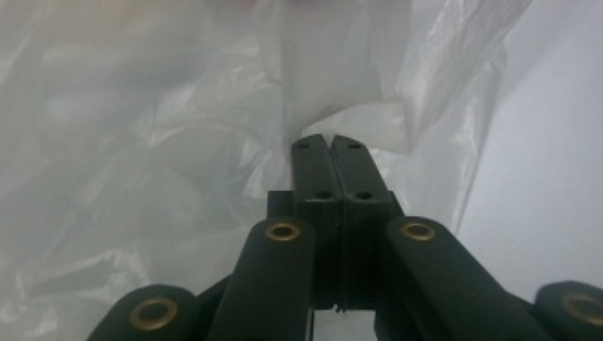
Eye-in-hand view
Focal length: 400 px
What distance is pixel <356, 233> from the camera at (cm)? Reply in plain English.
The distance between the camera and pixel <356, 233> comes out to 8 centimeters.
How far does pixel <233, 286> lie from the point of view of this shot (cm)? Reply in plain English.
Pixel <233, 286> has a depth from the camera of 6 centimeters.
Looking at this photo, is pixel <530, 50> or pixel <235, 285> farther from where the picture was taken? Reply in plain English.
Between pixel <530, 50> and pixel <235, 285>, the one lying at greater depth is pixel <530, 50>.
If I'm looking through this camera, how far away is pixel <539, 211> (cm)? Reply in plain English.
The range from the camera to pixel <539, 211> is 15 centimeters.
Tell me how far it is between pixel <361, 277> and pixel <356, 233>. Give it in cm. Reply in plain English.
The segment joining pixel <361, 277> and pixel <356, 233> has a length of 1 centimeter.
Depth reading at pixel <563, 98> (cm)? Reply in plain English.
The image puts pixel <563, 98> at a depth of 16 centimeters.
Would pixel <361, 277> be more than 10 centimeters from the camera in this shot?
no
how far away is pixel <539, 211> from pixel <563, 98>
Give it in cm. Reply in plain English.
In the real scene, pixel <563, 98> and pixel <539, 211> are separated by 5 centimeters, point to point.
